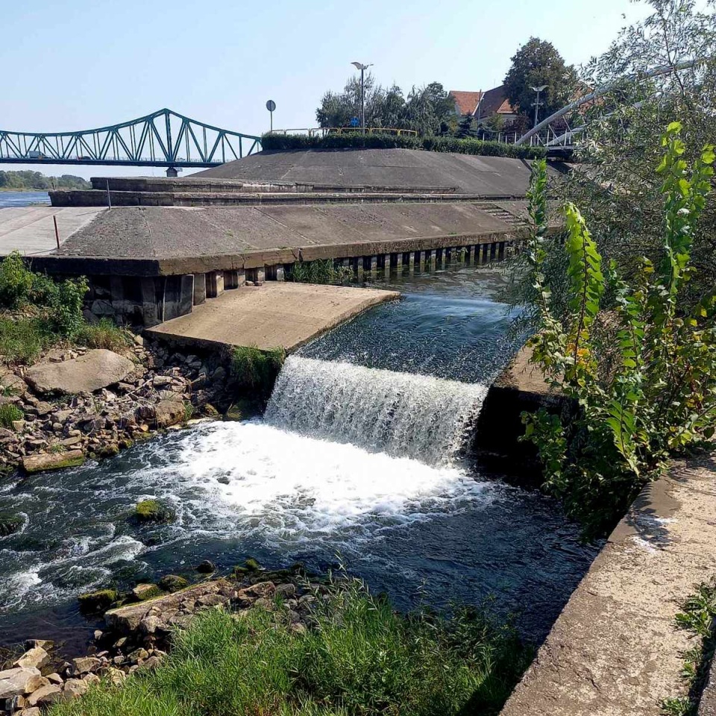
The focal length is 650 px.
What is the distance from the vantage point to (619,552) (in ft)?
14.4

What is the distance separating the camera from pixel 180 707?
446cm

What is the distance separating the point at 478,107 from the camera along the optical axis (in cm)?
7538

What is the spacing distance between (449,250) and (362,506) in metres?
15.5

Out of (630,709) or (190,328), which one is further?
(190,328)

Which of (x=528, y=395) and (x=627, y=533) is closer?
(x=627, y=533)

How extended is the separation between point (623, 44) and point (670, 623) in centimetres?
740

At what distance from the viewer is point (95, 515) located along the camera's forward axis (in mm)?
8609

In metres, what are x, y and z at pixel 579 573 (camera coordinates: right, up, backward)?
(2.32, -2.26, -6.82)

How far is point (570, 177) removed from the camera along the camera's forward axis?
859 centimetres

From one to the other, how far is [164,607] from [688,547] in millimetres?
4651

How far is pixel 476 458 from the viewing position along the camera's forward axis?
9.82 metres

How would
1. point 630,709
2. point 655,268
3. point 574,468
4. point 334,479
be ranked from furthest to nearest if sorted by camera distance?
point 334,479
point 655,268
point 574,468
point 630,709

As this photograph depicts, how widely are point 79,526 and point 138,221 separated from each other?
9.73 meters

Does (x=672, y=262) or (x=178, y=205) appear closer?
(x=672, y=262)

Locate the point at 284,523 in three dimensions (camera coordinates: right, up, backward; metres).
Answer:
(-0.93, -2.10, -8.27)

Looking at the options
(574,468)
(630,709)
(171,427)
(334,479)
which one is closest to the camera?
(630,709)

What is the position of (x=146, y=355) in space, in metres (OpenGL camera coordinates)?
(-4.22, 0.05, -12.98)

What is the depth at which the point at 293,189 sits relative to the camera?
27.5 meters

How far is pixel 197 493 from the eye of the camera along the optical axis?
909cm

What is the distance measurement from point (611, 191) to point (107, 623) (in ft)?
24.2

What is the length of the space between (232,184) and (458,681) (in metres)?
21.8

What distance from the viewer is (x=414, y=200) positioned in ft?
90.4
